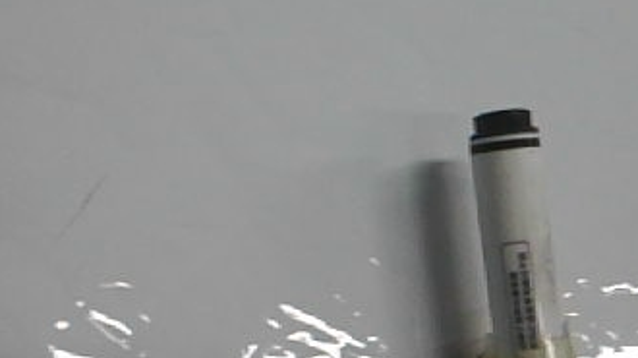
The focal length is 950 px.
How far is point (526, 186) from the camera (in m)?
0.212
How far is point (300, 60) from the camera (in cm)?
22.7
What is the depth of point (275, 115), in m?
0.225
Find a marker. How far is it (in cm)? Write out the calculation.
Position in the image: (524, 297)
Opposite edges: (490, 320), (559, 311)
Size in pixels = sqrt((559 - 490)**2 + (320 - 311)**2) = 70 px
True size ~ 1.5 cm
Depth = focal length * true size / size in pixels = 950 * 1.5 / 70 = 20.4 cm
